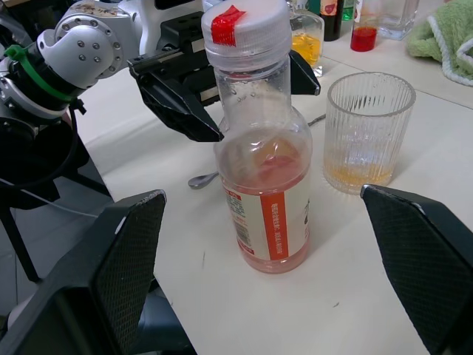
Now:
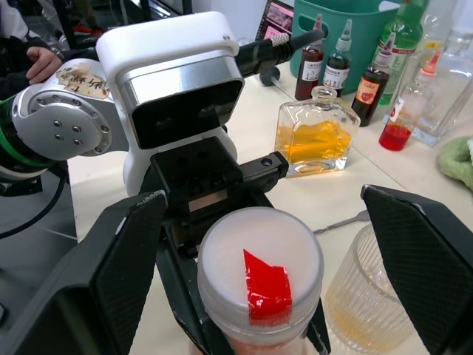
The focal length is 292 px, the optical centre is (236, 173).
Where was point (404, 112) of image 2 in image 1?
[366, 12]
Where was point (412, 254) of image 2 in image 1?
on the gripper
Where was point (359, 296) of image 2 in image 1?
[341, 131]
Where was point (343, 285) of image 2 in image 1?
[330, 136]
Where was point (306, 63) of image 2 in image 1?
out of view
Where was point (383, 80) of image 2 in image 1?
out of view
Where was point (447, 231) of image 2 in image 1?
on the gripper
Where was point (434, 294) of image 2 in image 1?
on the gripper
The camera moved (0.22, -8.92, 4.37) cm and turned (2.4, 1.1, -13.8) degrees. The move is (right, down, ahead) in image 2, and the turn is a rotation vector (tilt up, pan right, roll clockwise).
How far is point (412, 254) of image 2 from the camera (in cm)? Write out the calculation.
In image 1: it moves with the camera, so can't triangulate
Estimated depth: about 7.4 cm
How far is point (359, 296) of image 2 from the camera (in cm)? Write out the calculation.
In image 1: (341, 131)
Lens distortion: small
Corrected for the turn = (341, 131) rotated by (-2.4, -1.1, 13.8) degrees = (340, 169)
Parallax in y = 169 - 296 = -127 px
Pixels from centre = 169 - 173 = -4 px
Depth = (focal length * move down - pixels from centre * move ahead) / parallax = (292 * (-8.92) - (-4) * 4.37) / (-127) = (-2604.64 - (-17.48)) / (-127) = -2587.16 / (-127) = 20.4 cm
